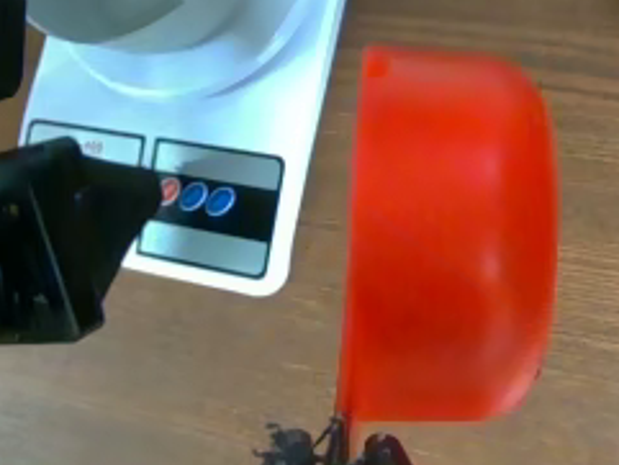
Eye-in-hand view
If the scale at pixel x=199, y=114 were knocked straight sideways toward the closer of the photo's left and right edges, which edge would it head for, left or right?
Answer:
left
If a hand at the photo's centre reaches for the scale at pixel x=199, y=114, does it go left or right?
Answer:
left
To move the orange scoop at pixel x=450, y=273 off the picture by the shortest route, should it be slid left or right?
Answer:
right
